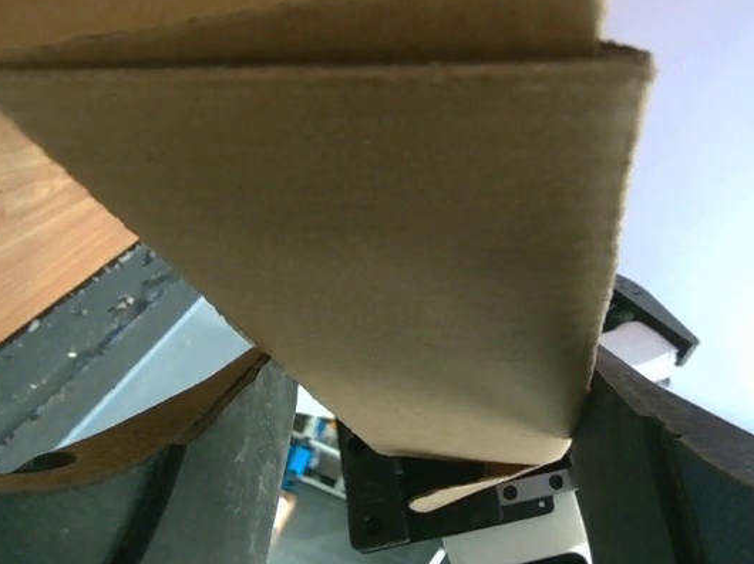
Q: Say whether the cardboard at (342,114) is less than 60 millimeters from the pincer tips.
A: No
